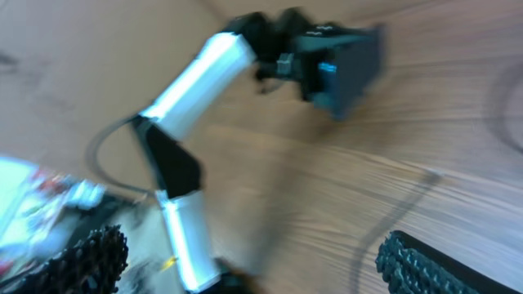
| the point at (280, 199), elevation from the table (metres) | 0.000 |
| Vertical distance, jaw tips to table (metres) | 0.414 |
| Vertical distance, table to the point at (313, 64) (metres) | 0.237 |
